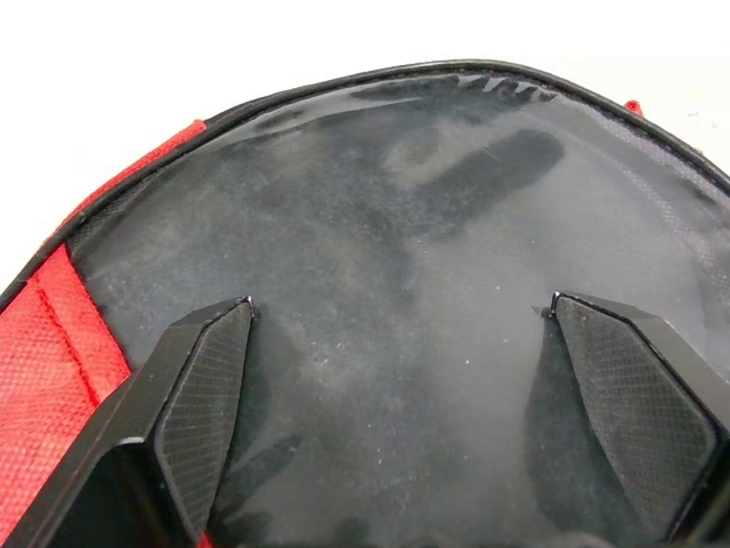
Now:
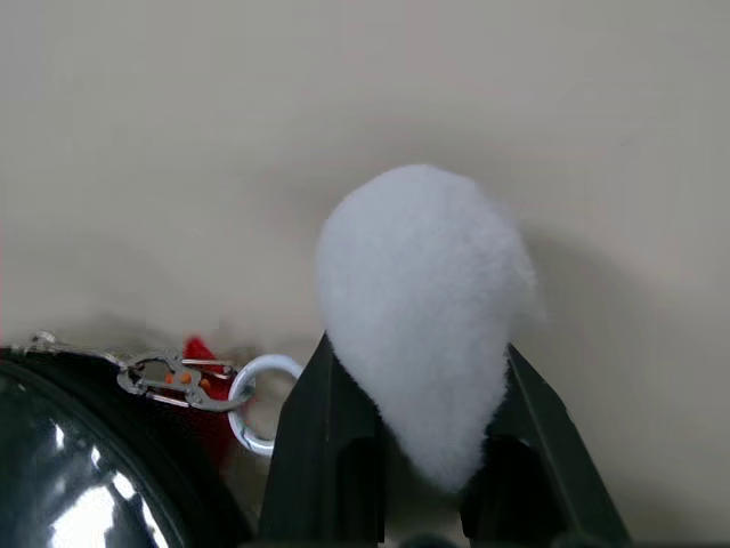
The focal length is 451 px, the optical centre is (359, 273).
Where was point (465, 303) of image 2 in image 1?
out of view
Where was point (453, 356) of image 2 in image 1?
out of view
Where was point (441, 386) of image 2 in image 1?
out of view
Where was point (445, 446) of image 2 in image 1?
out of view
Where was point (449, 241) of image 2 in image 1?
out of view
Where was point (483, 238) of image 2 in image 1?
out of view
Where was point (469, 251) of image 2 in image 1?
out of view
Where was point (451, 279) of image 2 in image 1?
out of view
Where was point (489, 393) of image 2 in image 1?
out of view
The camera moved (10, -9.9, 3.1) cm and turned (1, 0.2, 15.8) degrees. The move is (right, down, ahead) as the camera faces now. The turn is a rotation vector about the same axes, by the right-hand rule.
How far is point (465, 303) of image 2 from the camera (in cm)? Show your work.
In image 1: out of view, so can't triangulate
Depth by eye ~ 6.2 cm
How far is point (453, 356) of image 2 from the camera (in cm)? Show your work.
In image 1: out of view, so can't triangulate
Depth by eye ~ 6.1 cm
